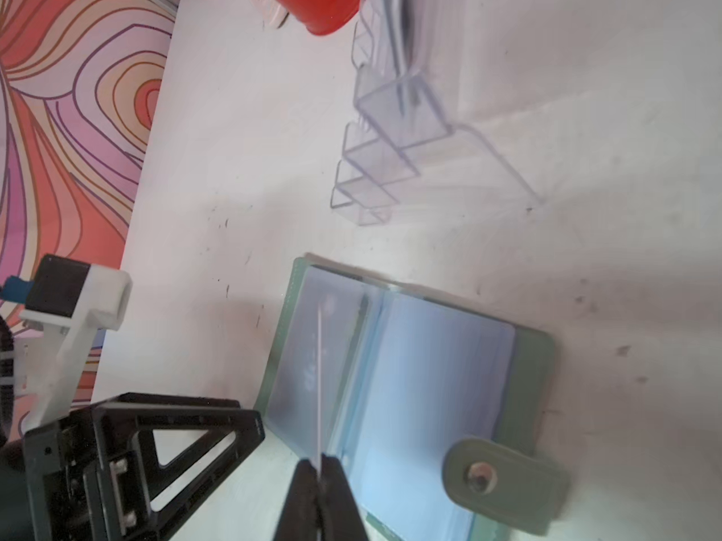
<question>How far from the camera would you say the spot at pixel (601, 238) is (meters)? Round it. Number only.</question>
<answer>0.15</answer>
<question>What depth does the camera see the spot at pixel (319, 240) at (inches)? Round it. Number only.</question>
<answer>10</answer>
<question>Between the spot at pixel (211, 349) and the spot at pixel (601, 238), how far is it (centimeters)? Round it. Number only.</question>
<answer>28</answer>
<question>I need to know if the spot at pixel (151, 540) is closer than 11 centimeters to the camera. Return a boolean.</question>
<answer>false</answer>
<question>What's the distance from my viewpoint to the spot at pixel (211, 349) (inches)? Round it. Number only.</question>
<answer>12</answer>
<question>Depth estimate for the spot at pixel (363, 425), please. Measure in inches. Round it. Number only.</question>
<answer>8</answer>
